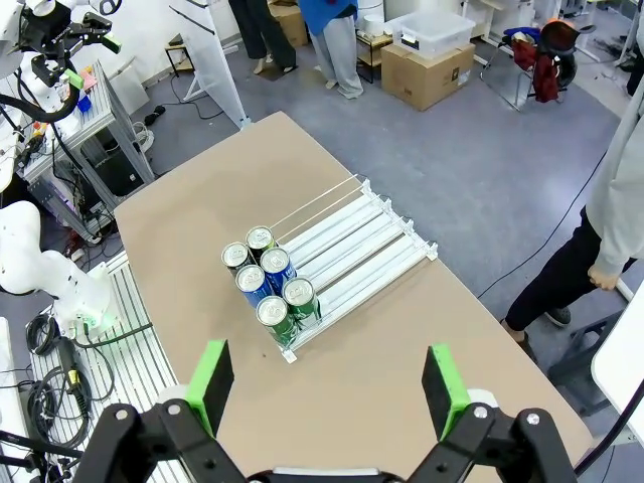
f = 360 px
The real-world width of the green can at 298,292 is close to 4.8 centimeters.
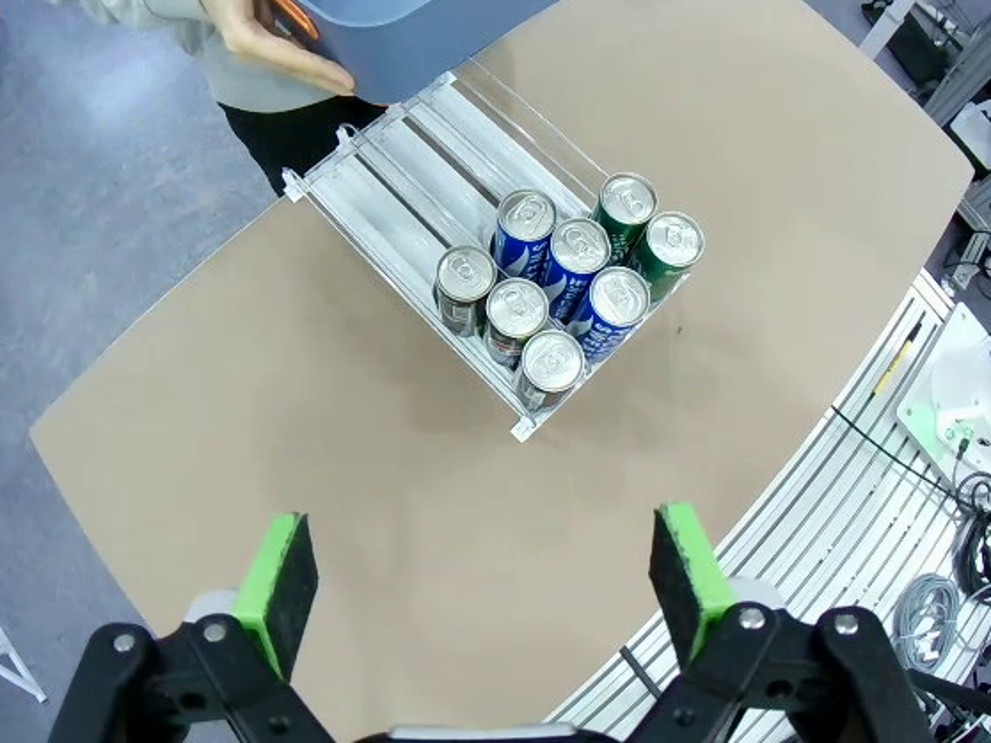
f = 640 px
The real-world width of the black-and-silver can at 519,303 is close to 4.7 centimeters.
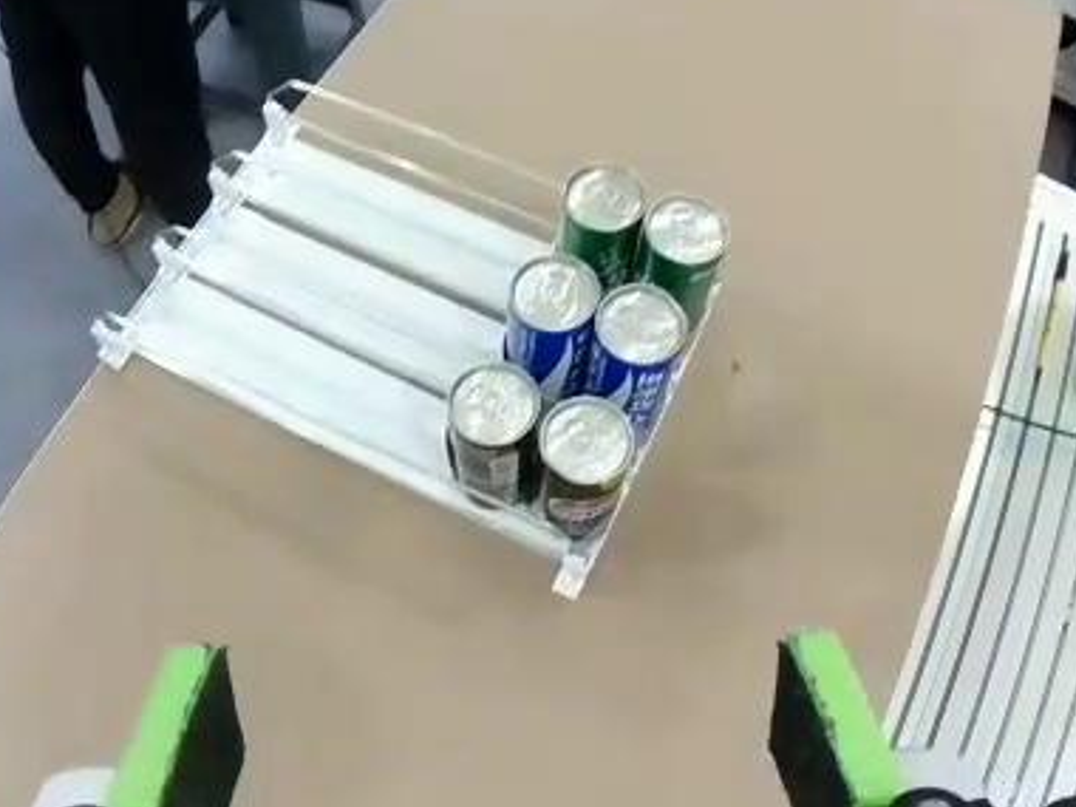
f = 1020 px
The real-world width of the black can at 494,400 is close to 4.7 centimeters.
